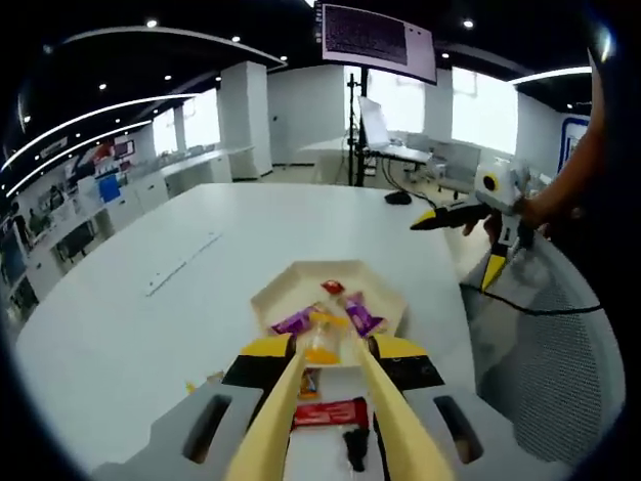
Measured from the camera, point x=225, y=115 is 3.618 metres away.
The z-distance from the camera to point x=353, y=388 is 0.205 metres.
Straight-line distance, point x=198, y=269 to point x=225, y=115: 4.489 metres.
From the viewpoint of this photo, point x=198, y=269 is 0.418 metres away.
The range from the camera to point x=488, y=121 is 2.989 metres.
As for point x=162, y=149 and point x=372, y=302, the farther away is point x=162, y=149.
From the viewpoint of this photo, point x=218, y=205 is 0.763 metres away.
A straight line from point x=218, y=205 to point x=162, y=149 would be 5.984 metres long.
